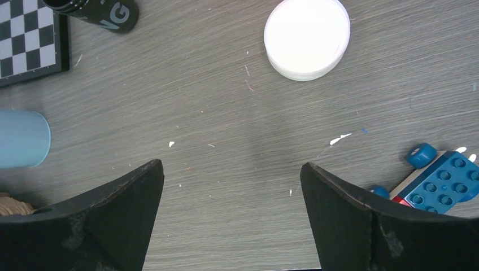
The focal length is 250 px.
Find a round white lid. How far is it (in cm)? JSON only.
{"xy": [307, 29], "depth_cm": 26.6}
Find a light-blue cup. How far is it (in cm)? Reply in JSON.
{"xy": [25, 138], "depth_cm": 40.6}
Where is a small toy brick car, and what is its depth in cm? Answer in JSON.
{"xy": [441, 184], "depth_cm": 22.2}
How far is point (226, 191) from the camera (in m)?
0.336
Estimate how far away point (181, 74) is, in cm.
36.4
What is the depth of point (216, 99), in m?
0.345
